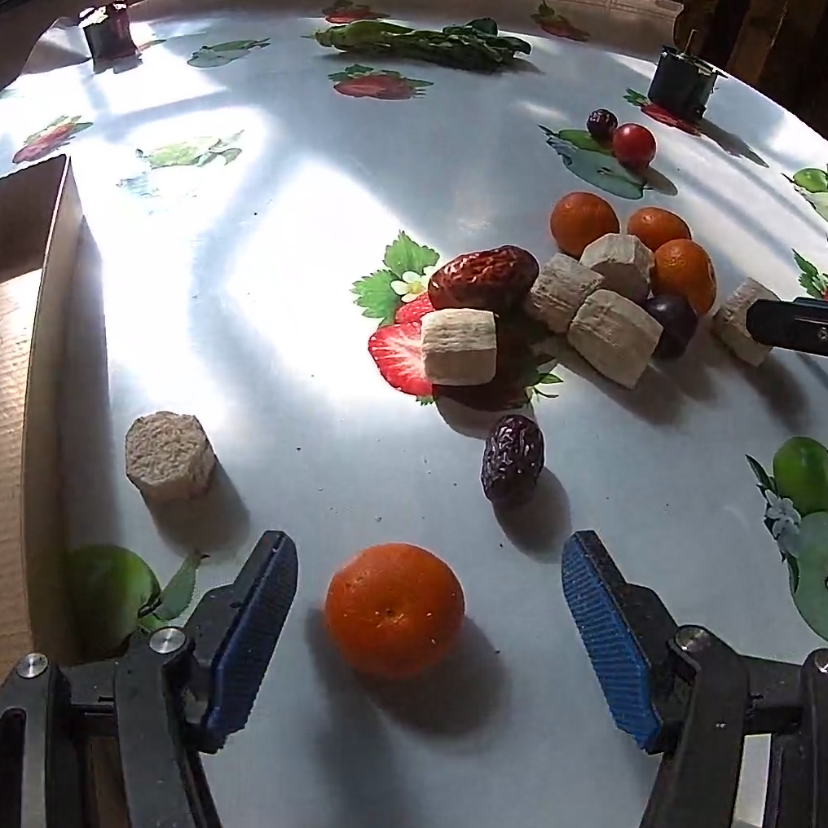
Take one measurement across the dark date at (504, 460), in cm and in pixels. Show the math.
Real span ≈ 1.7 cm
Edge pixels: (482, 458), (543, 465)
Apparent span = √((543 - 482)² + (465 - 458)²) = 61 px
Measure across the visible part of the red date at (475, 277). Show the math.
Real span ≈ 3.8 cm
Edge pixels: (431, 274), (535, 282)
Apparent span = √((535 - 431)² + (282 - 274)²) = 104 px
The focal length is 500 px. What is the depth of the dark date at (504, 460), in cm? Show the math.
Distance from the camera = focal length × real span / apparent span = 500 × 1.7 / 61 = 13.9 cm
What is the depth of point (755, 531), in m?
0.148
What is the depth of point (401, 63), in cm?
34.9
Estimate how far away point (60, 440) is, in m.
0.136
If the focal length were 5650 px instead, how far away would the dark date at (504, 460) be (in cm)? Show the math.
Distance from the camera = focal length × real span / apparent span = 5650 × 1.7 / 61 = 157.5 cm
